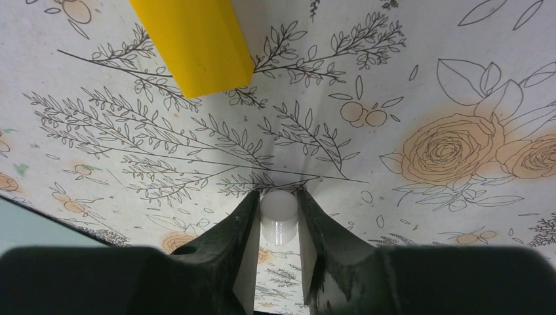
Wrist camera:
What depth does the camera see the small white cap at, in centimeters? Approximately 14.2 cm.
